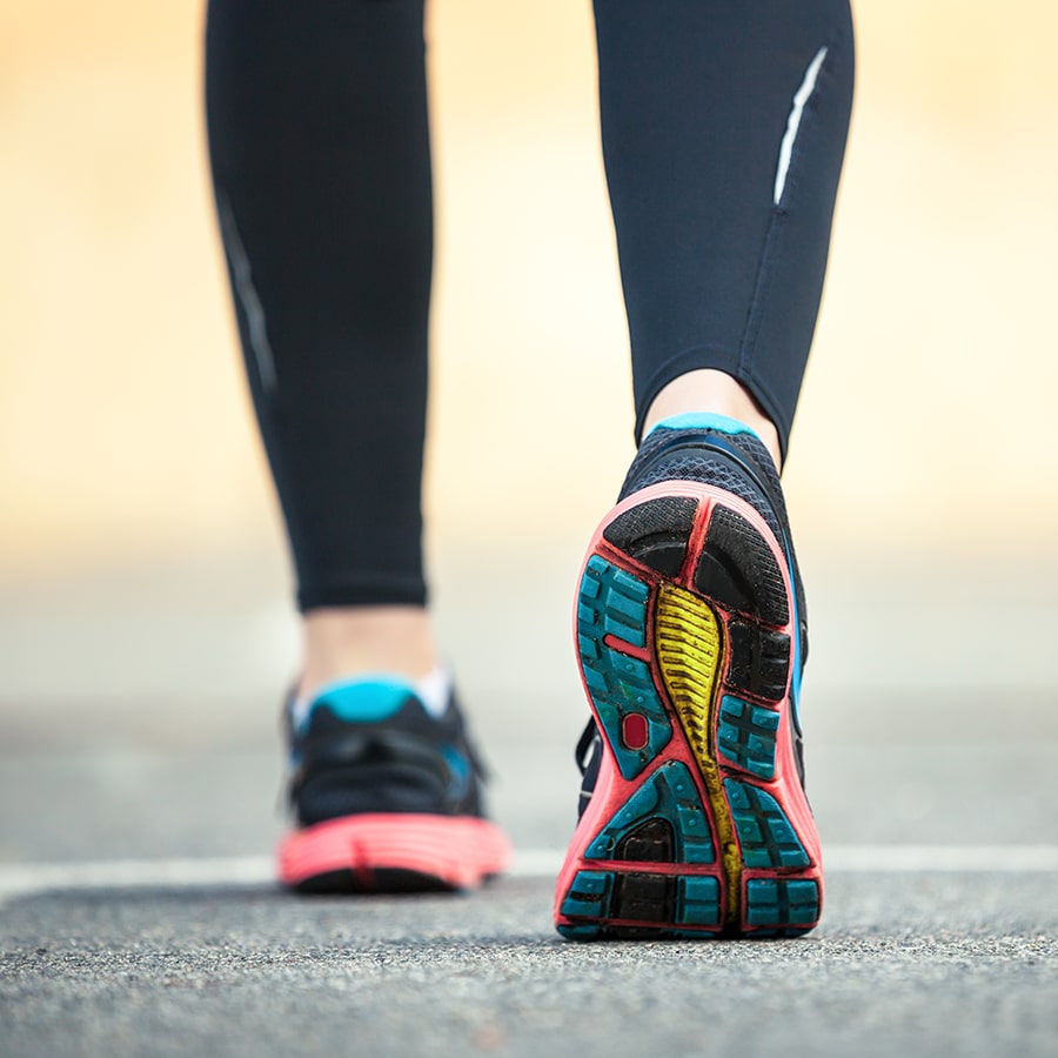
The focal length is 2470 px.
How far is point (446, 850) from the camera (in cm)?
128.6
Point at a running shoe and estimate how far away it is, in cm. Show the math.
Pixel: (692, 701)
Edges: (685, 937), (700, 415)
Size in pixels = sqrt((700 - 685)**2 + (937 - 415)**2) = 522 px
Actual size ~ 20.5 cm
Distance = focal length * actual size / size in pixels = 2470 * 20.5 / 522 = 97.0 cm
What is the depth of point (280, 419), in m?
1.313
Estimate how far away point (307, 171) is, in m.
1.292
